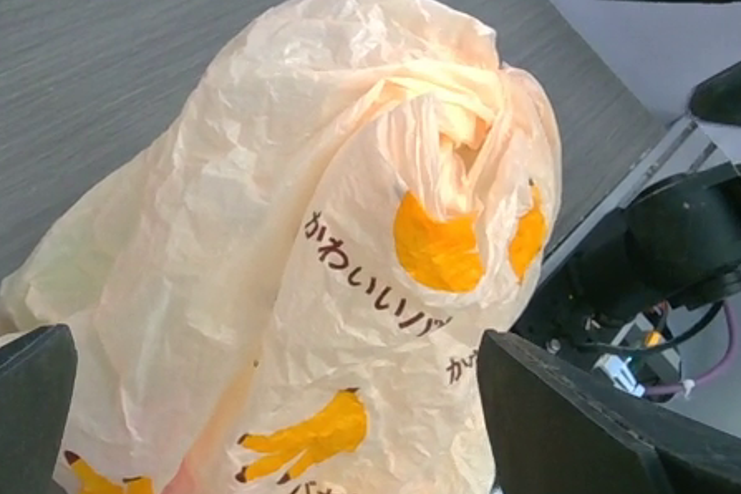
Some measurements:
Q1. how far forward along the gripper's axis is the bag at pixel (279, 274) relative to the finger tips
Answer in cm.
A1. Along where the gripper points, the separation between its tips and the bag at pixel (279, 274) is 7 centimetres.

